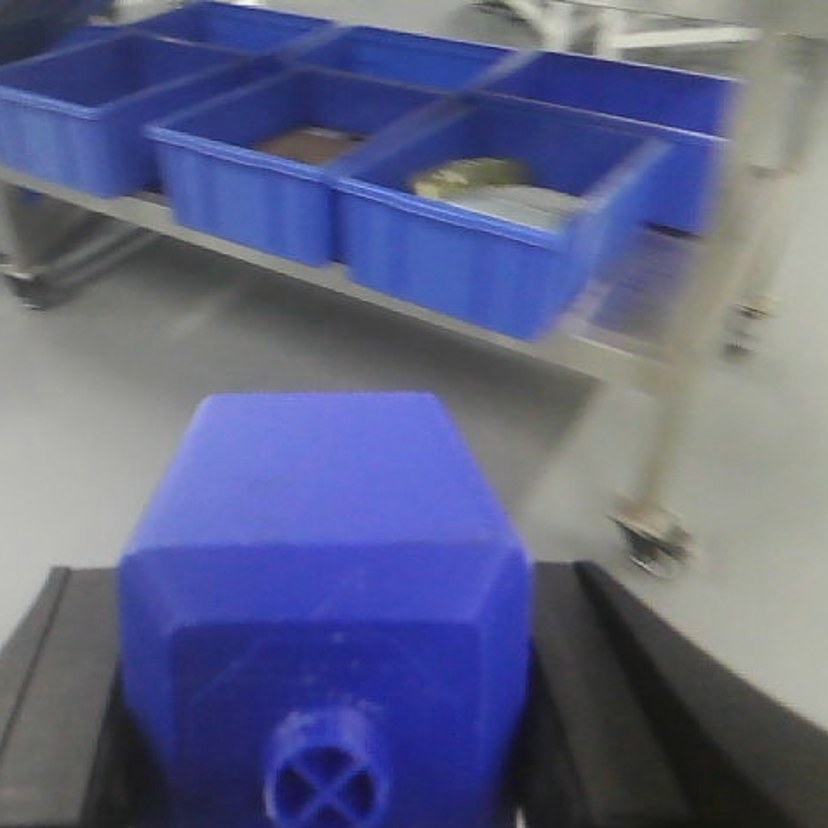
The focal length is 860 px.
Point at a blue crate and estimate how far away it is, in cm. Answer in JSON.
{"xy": [494, 273], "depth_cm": 120.3}
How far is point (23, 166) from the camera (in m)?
1.711
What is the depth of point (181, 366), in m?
1.891
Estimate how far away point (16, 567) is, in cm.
144.0
